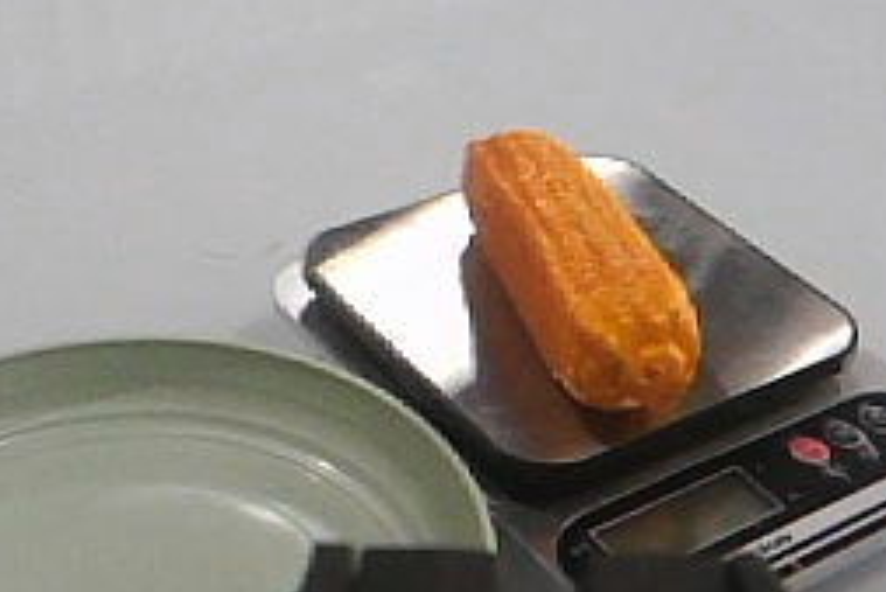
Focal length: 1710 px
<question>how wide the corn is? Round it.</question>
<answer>about 2 inches</answer>
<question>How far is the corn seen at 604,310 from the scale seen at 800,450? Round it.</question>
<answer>about 3 inches</answer>
